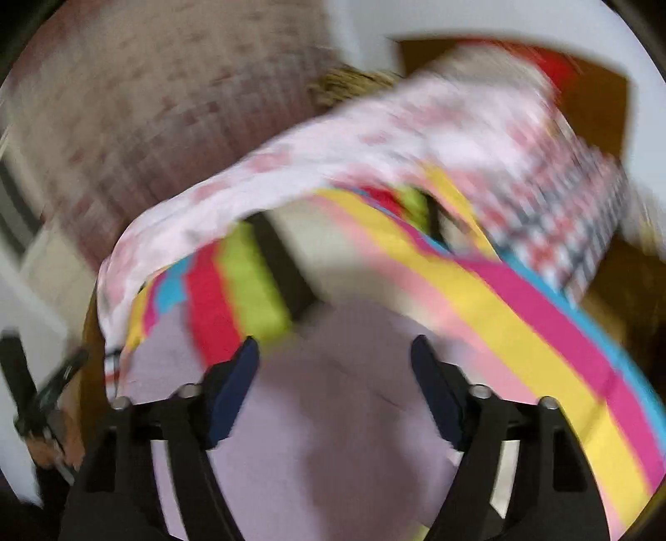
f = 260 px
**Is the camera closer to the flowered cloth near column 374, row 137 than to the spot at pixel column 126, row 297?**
no

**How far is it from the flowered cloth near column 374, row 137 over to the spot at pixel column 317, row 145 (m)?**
0.205

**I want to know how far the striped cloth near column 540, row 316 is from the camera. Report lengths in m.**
0.176

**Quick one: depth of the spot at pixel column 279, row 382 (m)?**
0.182

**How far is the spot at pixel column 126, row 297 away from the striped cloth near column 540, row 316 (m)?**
0.830

